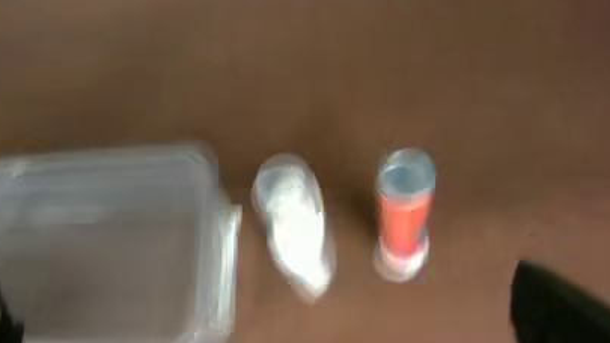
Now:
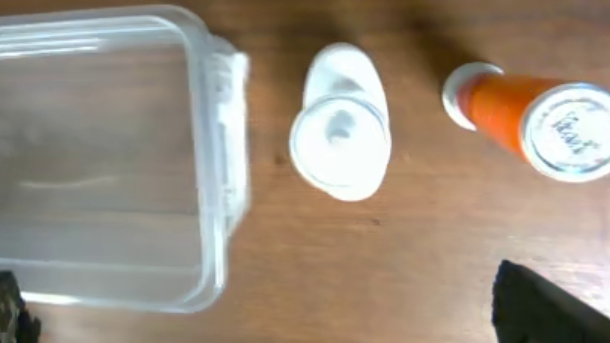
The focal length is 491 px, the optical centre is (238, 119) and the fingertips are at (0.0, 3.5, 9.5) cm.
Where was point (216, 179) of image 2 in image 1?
[212, 267]
